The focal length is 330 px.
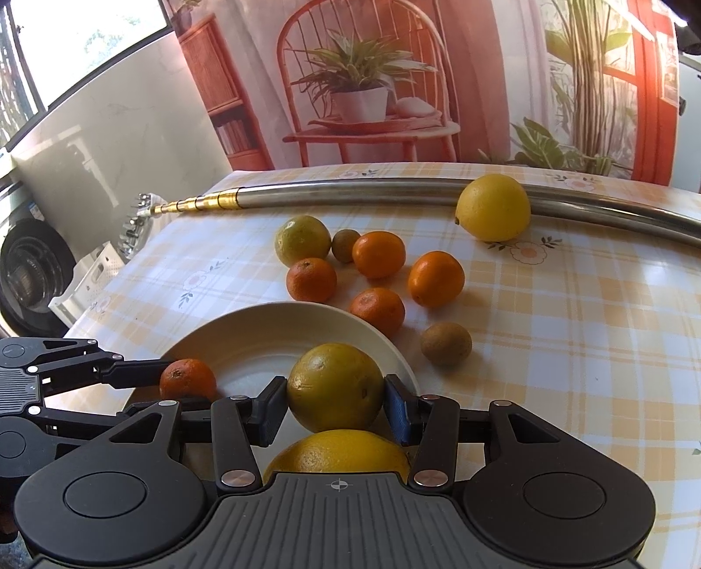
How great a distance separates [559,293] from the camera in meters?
0.194

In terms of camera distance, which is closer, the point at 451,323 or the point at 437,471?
the point at 437,471

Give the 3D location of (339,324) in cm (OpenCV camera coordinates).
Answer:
(0.2, 1.1, 19.6)

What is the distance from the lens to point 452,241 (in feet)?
0.869

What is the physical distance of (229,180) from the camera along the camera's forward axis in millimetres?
569

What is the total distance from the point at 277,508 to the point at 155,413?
0.165 feet

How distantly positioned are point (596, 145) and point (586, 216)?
43.0cm

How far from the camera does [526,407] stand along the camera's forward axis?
0.151 meters

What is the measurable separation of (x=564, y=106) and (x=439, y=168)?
0.379 metres

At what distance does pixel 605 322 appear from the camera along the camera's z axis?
165mm

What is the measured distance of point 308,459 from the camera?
0.098m

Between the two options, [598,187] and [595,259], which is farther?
[598,187]

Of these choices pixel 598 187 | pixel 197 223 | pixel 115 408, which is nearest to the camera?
pixel 115 408

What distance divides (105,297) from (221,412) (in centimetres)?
41.3

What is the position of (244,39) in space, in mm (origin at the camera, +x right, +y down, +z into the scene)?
(-236, -683, 605)

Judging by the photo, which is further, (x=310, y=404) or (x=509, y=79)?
(x=509, y=79)

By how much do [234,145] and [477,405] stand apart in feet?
3.317

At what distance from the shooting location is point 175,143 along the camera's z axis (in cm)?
107.2

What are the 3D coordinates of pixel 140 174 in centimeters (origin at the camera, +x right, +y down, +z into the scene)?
(-80.3, -54.0, 109.2)

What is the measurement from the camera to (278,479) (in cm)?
5.8

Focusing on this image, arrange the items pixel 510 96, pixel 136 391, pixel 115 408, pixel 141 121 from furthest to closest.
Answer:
pixel 141 121 → pixel 510 96 → pixel 115 408 → pixel 136 391

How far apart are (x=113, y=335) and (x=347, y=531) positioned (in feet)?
1.183

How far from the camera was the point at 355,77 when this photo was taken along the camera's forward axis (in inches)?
23.78
